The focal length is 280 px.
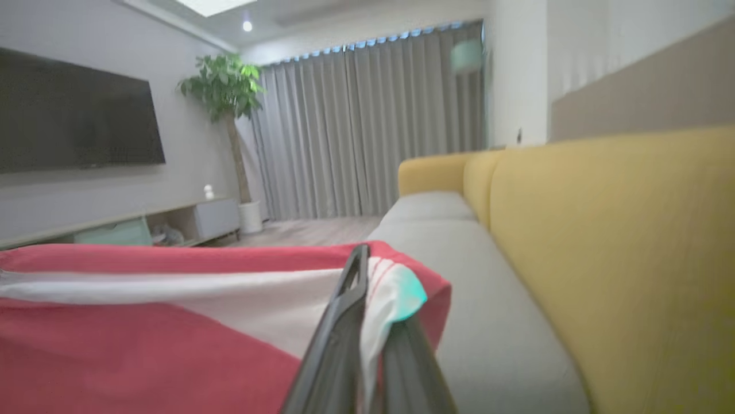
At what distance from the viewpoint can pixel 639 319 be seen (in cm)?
34.8

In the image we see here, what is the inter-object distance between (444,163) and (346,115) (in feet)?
5.147

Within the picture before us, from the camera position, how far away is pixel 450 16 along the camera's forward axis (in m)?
2.967

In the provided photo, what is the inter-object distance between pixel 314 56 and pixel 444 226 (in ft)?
10.422

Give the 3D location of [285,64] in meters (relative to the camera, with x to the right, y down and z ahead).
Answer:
(-1.044, -2.086, 3.521)

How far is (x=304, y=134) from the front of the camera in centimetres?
366.2

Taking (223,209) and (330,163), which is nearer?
(223,209)

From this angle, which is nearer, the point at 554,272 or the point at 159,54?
the point at 554,272

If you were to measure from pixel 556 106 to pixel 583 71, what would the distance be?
0.192m

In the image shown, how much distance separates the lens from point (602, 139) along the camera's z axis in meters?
0.593

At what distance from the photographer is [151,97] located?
2363 millimetres

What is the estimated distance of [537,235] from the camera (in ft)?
2.305

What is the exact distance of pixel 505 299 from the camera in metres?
0.625

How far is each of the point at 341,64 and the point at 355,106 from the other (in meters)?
0.511

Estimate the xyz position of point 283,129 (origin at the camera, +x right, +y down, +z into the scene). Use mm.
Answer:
(-1115, -1328, 3711)

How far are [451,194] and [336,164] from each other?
1.789 m

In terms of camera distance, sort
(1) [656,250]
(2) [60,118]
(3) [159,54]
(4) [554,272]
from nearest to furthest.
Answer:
1. (1) [656,250]
2. (4) [554,272]
3. (2) [60,118]
4. (3) [159,54]

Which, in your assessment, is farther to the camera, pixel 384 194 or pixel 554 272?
pixel 384 194

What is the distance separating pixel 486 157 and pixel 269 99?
3.134 metres

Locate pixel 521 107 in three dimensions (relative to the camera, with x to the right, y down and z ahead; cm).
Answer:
(100.2, -80.4, 182.9)

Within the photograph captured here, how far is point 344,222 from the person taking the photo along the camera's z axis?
343.6cm

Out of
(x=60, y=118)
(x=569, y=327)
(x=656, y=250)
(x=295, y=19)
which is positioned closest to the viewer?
(x=656, y=250)

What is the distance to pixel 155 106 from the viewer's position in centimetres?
248.2
